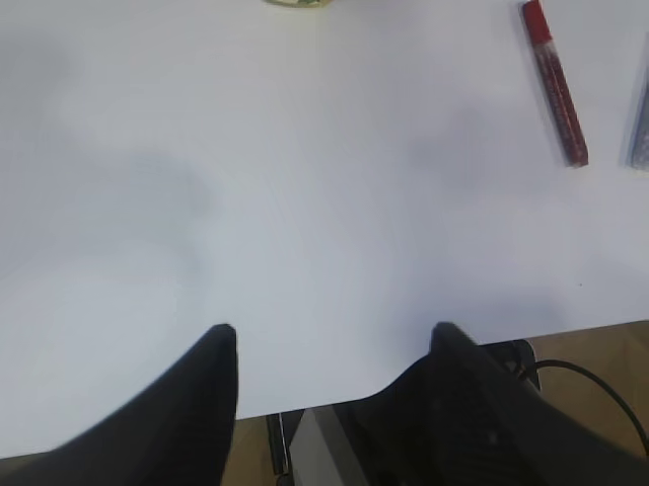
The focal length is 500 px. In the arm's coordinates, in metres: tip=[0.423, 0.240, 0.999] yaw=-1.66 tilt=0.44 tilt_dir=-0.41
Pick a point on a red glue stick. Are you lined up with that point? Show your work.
Red glue stick: at (556, 80)
Going straight down, the gripper lands at: (281, 286)
Error right in the image ~ 0.205 m
Error up in the image ~ 0.155 m
Image right, in the arm's axes = (cos(yaw), sin(yaw)) = (cos(-1.66), sin(-1.66)) = (-0.089, -0.996)
Image up, in the arm's axes = (-sin(yaw), cos(yaw)) = (0.996, -0.089)
Move = error right * image right + error up * image up = 0.205 * (-0.089, -0.996) + 0.155 * (0.996, -0.089) = (0.136, -0.218) m
Target = tip + move = (0.423, 0.240) + (0.136, -0.218) = (0.559, 0.022) m
Length of the move = sqrt(0.136**2 + (-0.218)**2) = 0.257 m
Lined up (within 0.02 m)? 0.257 >= 0.02, so no
